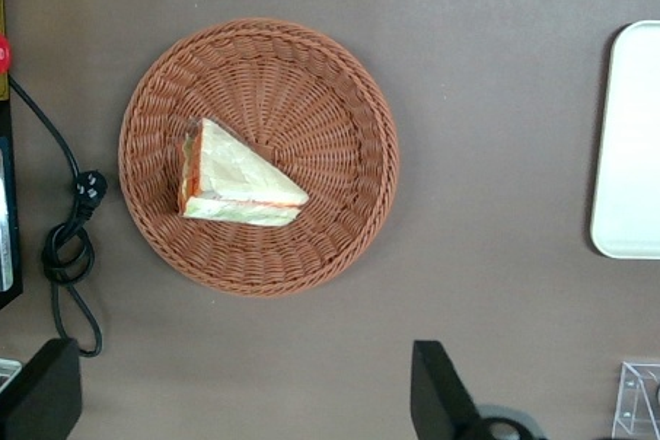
Query: What's the actual width across the basket at pixel (280, 83)?
Result: approx. 29.1 centimeters
